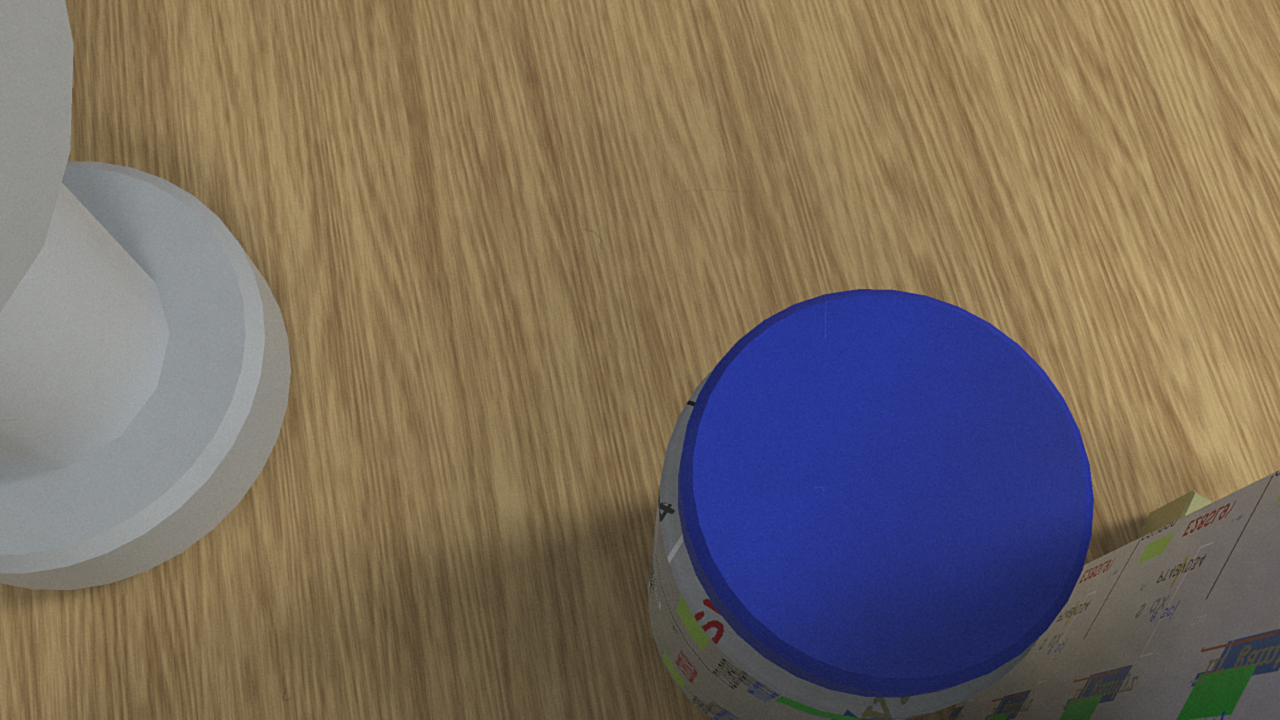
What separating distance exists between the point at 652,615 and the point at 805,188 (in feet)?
0.480

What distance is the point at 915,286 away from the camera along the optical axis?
37.0 cm

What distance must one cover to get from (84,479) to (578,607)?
5.25 inches

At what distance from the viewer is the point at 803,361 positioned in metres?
0.208

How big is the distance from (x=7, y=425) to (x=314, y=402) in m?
0.091

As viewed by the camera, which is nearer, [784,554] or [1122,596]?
[784,554]

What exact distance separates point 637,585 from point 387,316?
0.361ft

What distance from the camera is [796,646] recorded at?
19.2 cm

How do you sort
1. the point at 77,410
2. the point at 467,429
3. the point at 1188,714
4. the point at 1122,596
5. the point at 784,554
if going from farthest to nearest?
1. the point at 467,429
2. the point at 77,410
3. the point at 1122,596
4. the point at 784,554
5. the point at 1188,714

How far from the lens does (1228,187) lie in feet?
1.254

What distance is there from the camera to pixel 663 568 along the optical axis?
0.231 metres

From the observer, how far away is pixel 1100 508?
0.347 meters

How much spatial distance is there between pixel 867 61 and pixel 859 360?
0.214m

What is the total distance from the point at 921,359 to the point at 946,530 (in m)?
0.030

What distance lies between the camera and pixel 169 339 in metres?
0.324

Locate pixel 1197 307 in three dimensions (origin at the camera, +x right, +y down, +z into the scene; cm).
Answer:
(16.9, -1.6, 36.8)

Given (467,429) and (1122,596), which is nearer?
(1122,596)

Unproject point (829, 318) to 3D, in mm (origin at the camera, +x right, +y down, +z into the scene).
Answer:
(33, -7, 211)

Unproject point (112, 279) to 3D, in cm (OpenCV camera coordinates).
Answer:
(-12.5, -1.9, 28.9)

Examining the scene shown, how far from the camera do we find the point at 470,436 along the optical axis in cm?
35.2

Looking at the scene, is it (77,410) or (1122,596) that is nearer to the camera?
(1122,596)

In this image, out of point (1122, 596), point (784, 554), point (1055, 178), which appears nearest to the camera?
point (784, 554)

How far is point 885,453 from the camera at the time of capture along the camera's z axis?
7.99 inches
